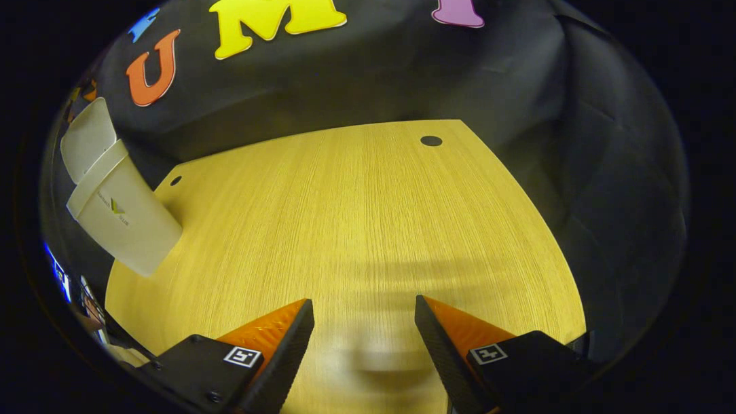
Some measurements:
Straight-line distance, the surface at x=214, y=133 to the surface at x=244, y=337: seventy-one centimetres.
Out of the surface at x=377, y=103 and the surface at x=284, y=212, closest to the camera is the surface at x=284, y=212.
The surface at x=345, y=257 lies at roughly thirty centimetres from the camera.
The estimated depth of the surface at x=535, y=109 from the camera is forty-six centimetres.
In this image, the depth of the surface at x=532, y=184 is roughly sixty-five centimetres.
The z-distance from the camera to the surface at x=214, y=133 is fifty-three centimetres.
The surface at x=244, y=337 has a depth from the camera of eight centimetres.
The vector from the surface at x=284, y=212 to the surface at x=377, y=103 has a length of forty-one centimetres.
